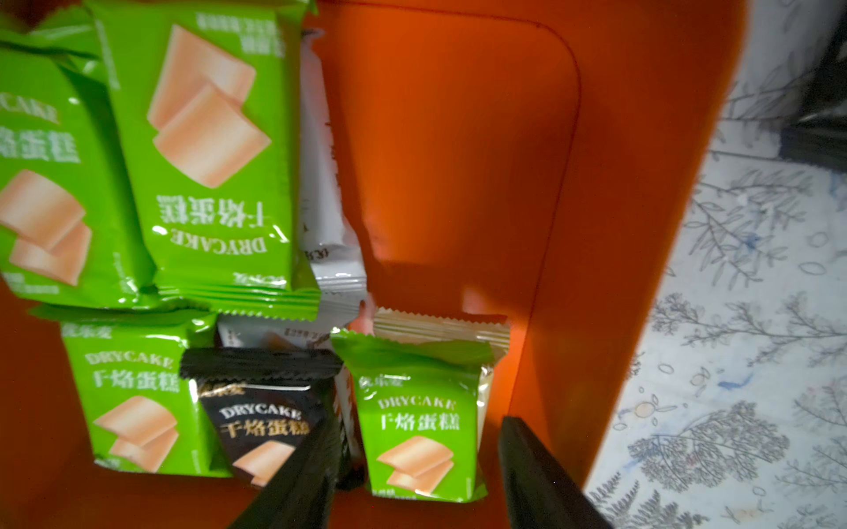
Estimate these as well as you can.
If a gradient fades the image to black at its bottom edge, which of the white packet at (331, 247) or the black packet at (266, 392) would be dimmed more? The black packet.
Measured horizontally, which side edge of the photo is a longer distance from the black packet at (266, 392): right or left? Right.
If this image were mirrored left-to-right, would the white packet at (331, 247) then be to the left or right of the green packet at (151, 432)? Left.
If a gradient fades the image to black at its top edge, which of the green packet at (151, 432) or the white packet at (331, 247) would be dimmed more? The white packet.
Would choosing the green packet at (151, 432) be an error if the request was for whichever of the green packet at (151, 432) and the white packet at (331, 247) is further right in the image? Yes.
